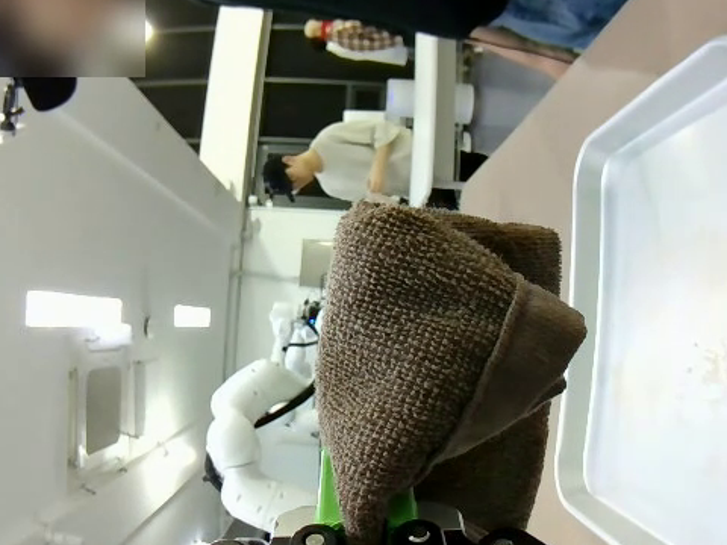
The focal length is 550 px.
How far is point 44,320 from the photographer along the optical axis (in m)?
2.443

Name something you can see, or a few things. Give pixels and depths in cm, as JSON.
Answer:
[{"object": "brown cloth", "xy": [436, 345], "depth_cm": 11.1}]

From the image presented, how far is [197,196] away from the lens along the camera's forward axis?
4.670 meters

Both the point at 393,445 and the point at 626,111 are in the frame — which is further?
the point at 626,111

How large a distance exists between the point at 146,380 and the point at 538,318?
3942 mm

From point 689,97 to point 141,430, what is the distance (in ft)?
12.706

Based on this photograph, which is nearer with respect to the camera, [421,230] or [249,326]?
[421,230]

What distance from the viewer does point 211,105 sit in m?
5.533

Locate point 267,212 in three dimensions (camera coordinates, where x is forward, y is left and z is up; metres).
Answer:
(5.468, 0.958, 0.604)

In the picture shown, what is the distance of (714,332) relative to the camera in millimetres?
320

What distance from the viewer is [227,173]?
5.496m

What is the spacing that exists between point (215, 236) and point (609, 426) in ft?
16.419

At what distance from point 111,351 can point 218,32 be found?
3.979m

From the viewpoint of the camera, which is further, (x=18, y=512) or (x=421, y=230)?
(x=18, y=512)

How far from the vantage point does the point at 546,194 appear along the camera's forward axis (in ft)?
2.298

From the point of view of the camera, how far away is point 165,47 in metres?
5.511

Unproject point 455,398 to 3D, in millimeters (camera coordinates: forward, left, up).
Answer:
(110, -19, -26)

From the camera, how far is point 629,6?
0.446 meters
